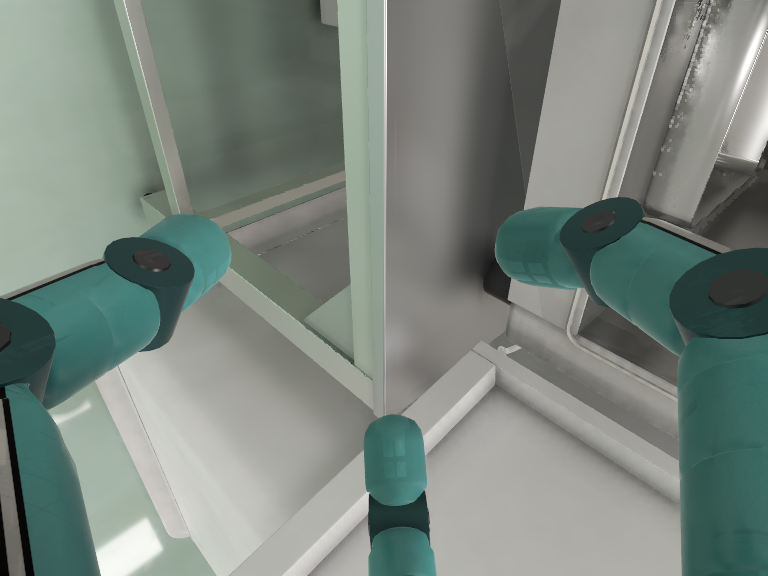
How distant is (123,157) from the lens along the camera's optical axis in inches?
39.61

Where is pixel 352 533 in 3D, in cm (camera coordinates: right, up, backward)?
(-3.0, -23.7, -49.4)

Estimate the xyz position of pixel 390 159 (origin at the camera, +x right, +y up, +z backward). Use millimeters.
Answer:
(6, 111, -441)

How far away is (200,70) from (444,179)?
2.489 ft

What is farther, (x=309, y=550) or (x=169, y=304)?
(x=309, y=550)

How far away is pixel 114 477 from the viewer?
133.1 cm

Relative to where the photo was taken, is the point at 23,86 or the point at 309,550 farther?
the point at 23,86

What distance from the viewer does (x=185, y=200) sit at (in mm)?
930

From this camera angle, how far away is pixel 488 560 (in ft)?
1.516

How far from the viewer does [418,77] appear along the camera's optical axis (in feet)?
1.386

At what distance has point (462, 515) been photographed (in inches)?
19.43

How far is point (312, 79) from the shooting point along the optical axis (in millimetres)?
1229

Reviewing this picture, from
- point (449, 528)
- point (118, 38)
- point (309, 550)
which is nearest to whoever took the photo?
point (309, 550)

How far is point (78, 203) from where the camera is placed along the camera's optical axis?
985 millimetres

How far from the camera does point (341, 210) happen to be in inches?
56.32

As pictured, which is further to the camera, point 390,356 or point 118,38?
point 118,38

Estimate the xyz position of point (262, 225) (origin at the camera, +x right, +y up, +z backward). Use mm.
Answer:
(-309, 159, -1305)

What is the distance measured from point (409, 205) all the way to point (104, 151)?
0.764m

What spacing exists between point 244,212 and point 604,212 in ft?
3.246

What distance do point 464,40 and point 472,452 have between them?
1.308 ft

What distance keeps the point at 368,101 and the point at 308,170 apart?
0.948 m

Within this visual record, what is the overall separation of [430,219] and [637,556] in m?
0.358

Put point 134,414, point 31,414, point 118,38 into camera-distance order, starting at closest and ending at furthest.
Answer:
1. point 31,414
2. point 118,38
3. point 134,414
